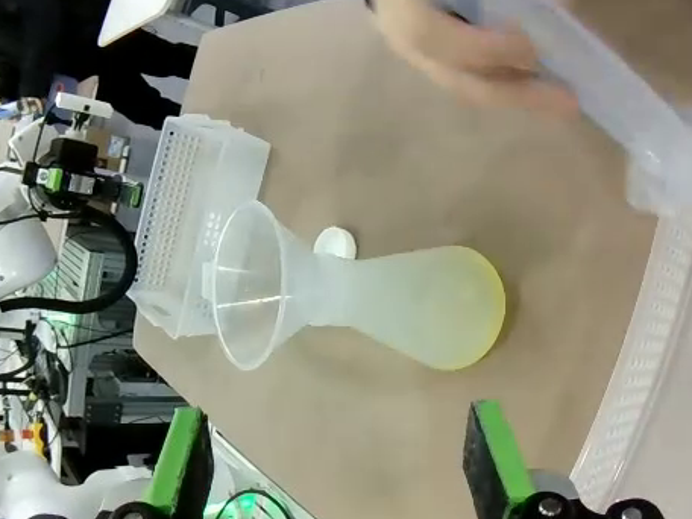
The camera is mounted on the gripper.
lens-to-spot at pixel (223, 368) distance: 72.5 centimeters
lens-to-spot at pixel (260, 452) distance: 64.5 centimeters
lens-to-spot at pixel (399, 131) distance: 55.1 centimeters
lens-to-spot at pixel (78, 322) distance: 168.4 centimeters
lens-to-spot at pixel (463, 267) distance: 42.0 centimeters
lens-to-spot at pixel (252, 144) distance: 68.8 centimeters
the spot at pixel (28, 269) depth from viewpoint: 70.6 centimeters
